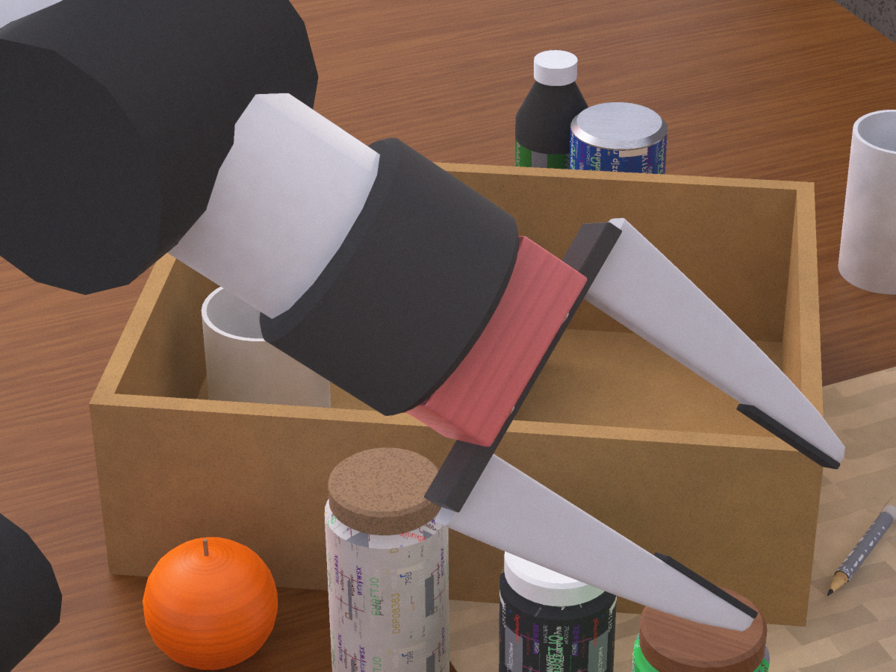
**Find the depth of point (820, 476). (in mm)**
1127mm

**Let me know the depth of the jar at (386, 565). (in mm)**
1068mm

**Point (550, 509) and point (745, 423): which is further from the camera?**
point (745, 423)

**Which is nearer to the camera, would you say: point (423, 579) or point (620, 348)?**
point (423, 579)

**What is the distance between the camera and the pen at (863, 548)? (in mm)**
1228mm

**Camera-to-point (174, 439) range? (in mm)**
1168mm

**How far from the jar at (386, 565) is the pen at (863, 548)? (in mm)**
316mm

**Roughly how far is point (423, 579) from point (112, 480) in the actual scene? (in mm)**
212mm

